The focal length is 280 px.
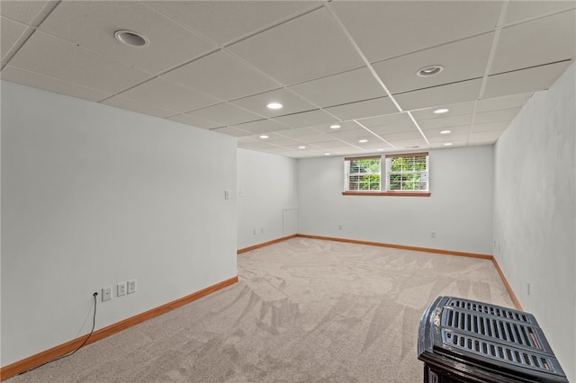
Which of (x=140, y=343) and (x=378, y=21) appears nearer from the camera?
(x=378, y=21)

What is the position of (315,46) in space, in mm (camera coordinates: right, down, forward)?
(153, -810, 1558)

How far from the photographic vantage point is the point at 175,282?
3.31 m

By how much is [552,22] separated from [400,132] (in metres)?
2.81

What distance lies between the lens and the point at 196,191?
3576 millimetres

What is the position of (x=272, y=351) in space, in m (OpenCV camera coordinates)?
(-0.13, 1.37, 2.39)

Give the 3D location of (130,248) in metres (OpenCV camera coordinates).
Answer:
(-1.63, 0.59, 2.89)

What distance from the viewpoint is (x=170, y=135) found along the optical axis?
128 inches

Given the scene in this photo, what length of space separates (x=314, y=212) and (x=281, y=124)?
4.43 metres

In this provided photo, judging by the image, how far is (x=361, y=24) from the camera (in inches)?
53.2

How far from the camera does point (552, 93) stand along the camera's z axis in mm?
2117

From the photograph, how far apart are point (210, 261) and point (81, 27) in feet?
9.69

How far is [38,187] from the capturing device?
88.7 inches

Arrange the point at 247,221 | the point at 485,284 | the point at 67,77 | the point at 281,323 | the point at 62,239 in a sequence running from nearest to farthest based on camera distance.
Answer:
the point at 67,77
the point at 62,239
the point at 281,323
the point at 485,284
the point at 247,221

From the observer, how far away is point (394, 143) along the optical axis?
5090 millimetres

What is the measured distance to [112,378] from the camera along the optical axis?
81.5 inches

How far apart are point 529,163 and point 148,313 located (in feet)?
13.6

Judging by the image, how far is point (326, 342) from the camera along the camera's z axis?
2521mm

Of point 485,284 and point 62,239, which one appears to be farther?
point 485,284

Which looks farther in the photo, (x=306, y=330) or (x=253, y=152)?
(x=253, y=152)

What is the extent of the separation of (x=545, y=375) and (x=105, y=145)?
128 inches

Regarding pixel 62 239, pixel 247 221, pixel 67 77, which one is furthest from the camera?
pixel 247 221

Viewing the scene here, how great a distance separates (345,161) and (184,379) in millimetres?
5908
